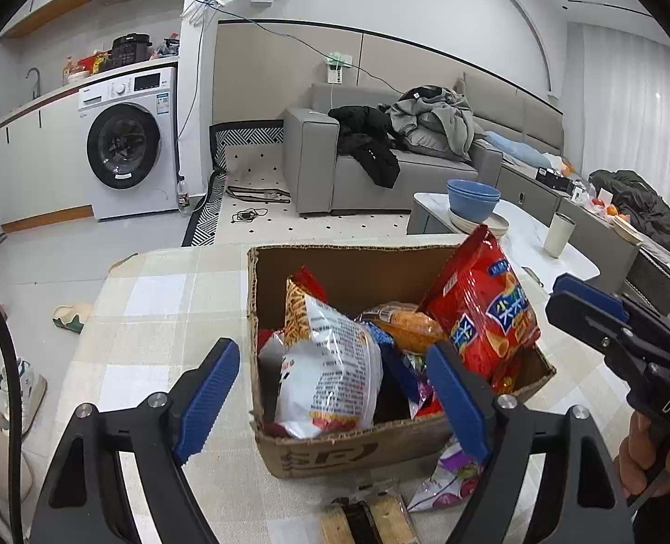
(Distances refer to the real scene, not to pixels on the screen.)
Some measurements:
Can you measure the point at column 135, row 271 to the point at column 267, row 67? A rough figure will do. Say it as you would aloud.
two thousand five hundred forty-two millimetres

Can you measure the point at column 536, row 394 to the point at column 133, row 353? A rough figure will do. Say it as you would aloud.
five hundred forty-eight millimetres

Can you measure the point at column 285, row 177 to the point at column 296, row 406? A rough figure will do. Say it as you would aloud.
two thousand three hundred two millimetres

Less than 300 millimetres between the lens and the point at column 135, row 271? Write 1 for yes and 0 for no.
0

